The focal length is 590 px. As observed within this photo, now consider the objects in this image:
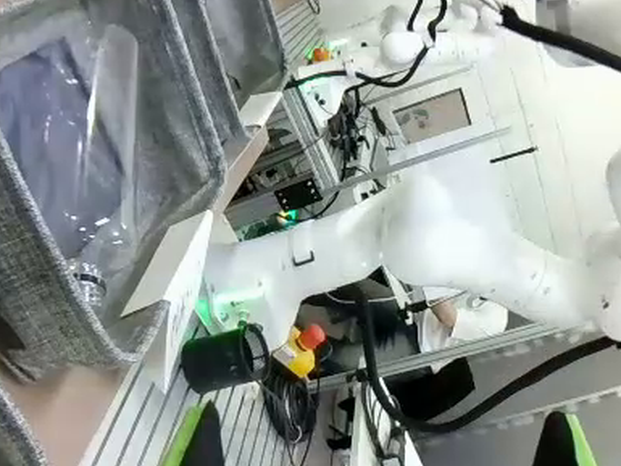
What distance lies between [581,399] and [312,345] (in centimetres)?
254.9

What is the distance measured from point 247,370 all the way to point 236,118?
353 mm

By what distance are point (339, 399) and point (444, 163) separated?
1.13 metres

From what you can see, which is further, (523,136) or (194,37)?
(523,136)

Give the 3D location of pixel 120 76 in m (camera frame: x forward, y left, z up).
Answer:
(0.510, 0.176, 0.146)

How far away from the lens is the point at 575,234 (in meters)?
3.44

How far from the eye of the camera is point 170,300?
0.41 metres

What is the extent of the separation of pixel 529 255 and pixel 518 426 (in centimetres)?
263.9

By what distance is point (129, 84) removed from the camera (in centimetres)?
51.3

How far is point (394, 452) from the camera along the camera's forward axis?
1.19 meters

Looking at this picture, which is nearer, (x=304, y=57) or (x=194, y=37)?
(x=194, y=37)

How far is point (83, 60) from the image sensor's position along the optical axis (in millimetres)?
492

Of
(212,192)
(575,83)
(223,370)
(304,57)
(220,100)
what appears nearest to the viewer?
(212,192)

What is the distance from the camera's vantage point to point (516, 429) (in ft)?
9.85

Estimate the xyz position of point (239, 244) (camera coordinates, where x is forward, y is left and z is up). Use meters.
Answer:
(0.923, 0.113, -0.017)

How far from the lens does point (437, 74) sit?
2.49 metres

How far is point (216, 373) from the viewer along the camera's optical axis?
79.5 cm

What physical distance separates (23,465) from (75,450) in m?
0.14

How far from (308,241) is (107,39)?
0.46 metres

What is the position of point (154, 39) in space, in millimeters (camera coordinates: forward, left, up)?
(497, 141, 176)

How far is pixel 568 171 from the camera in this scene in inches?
126.99

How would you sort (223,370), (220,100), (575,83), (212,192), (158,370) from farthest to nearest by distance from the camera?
(575,83) → (223,370) → (220,100) → (212,192) → (158,370)

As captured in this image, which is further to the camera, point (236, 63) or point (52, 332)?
point (236, 63)
